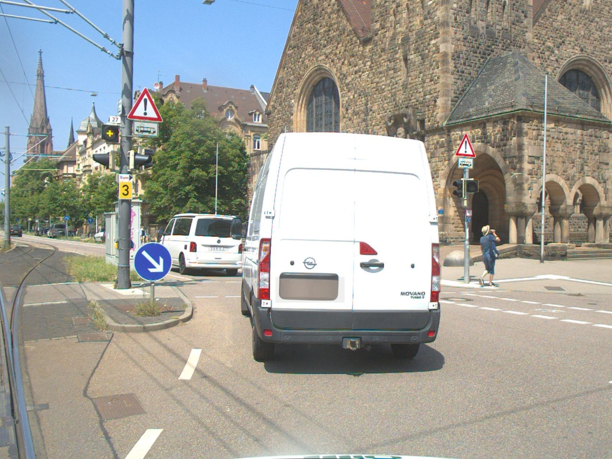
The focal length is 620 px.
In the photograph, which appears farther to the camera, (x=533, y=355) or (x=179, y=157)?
(x=179, y=157)

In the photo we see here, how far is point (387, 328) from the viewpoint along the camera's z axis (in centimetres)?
629

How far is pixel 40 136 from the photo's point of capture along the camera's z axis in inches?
1623

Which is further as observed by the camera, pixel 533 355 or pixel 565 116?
pixel 565 116

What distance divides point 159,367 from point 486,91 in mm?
29946

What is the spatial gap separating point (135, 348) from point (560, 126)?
1102 inches

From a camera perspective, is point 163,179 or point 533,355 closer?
point 533,355

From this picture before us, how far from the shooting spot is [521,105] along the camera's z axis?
29407mm

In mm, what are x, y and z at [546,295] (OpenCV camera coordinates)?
(6435, 1666, 16368)

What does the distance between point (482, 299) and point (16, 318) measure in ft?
32.9

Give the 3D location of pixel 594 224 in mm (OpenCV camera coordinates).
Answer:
(15480, -259, 32754)

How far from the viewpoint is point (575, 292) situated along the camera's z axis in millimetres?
17676

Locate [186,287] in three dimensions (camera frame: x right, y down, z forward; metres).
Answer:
(-2.92, 1.36, 15.19)

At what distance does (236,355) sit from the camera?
24.1ft

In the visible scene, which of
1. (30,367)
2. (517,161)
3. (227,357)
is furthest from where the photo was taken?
(517,161)

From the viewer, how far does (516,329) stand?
32.3 feet

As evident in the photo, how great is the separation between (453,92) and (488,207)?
711cm

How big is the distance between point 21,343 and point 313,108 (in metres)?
41.2

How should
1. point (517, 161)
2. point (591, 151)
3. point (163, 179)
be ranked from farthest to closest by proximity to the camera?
point (163, 179), point (591, 151), point (517, 161)

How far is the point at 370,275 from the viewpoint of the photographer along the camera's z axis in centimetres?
628

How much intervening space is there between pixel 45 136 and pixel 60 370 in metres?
38.4

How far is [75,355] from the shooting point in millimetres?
7277

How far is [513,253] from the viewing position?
95.1 feet
